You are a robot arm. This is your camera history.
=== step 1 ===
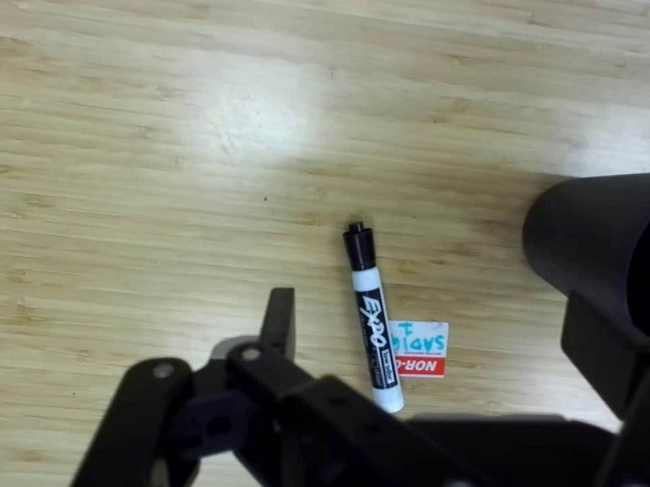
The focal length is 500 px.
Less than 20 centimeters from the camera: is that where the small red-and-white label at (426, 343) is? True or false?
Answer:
False
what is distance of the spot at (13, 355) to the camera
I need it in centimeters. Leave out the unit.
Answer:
31.5
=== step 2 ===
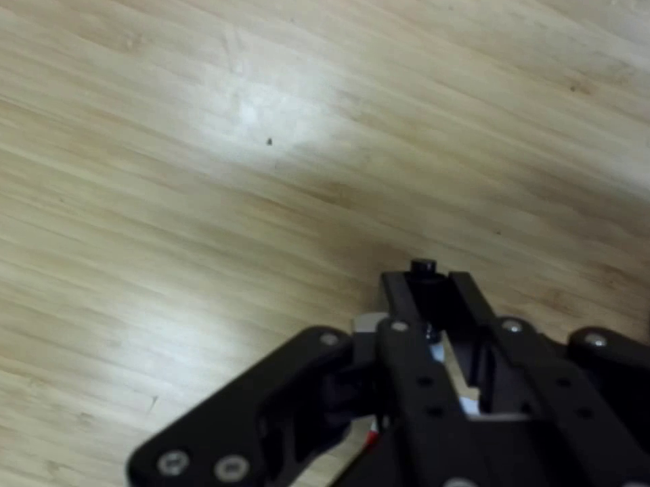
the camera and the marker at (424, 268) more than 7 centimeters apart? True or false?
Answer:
True
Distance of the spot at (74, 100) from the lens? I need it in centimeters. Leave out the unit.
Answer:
17.4
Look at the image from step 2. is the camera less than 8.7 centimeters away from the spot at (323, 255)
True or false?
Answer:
False
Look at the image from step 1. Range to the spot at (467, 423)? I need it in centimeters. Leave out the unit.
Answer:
9.5
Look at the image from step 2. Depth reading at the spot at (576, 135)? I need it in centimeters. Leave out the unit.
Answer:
17.9
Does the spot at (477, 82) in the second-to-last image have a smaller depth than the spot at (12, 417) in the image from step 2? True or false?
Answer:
False
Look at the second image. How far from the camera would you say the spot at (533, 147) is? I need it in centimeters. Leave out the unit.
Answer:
17.9
